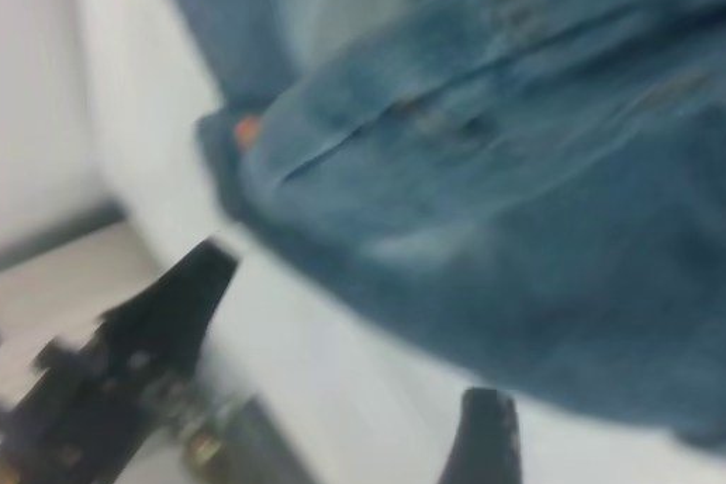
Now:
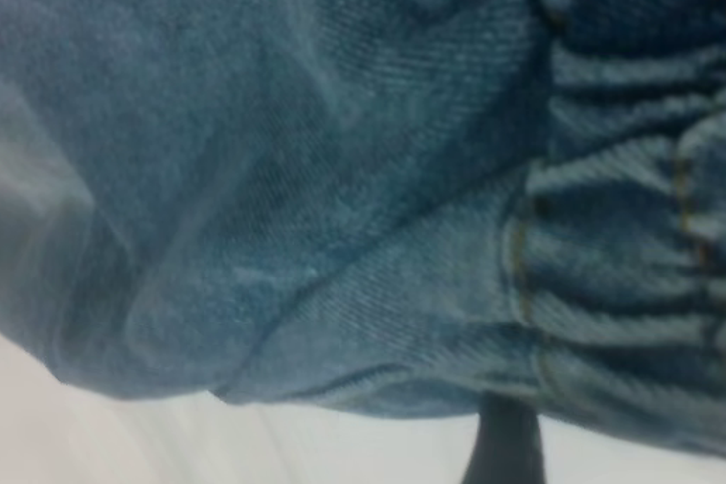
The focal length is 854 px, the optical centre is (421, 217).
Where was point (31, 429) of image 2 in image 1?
[370, 418]
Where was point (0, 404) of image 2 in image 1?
[344, 395]
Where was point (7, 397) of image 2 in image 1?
[352, 389]
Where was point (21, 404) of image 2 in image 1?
[365, 395]
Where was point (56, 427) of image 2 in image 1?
[395, 415]
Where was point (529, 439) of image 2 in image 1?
on the gripper
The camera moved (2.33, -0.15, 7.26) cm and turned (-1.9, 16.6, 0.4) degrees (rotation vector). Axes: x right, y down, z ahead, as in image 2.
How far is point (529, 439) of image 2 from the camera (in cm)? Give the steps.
In image 1: it moves with the camera, so can't triangulate
Depth by eye ≈ 10.7 cm
